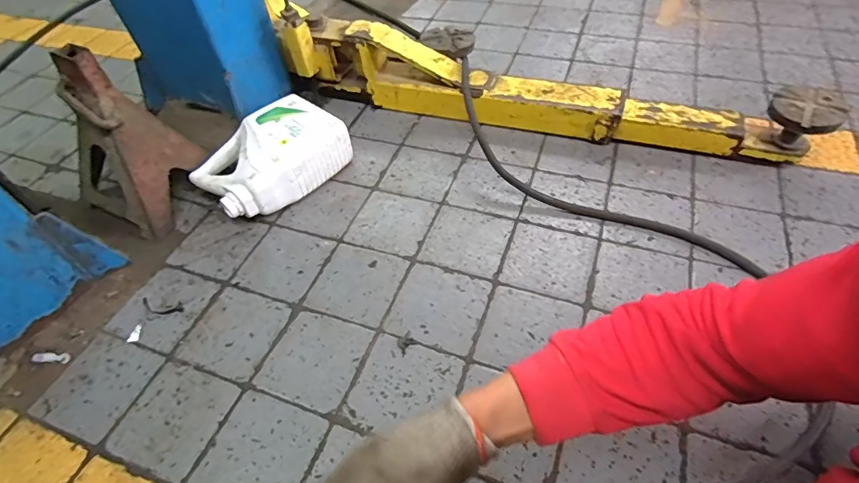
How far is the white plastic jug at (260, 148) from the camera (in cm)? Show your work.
Opposite edges: (226, 214), (328, 112)
Real size ≈ 29.7 cm
Size in pixels = √((328 - 226)² + (214 - 112)²) = 144 px
Focal length ≈ 460 px
Depth = focal length × real size / size in pixels = 460 × 29.7 / 144 = 94.9 cm
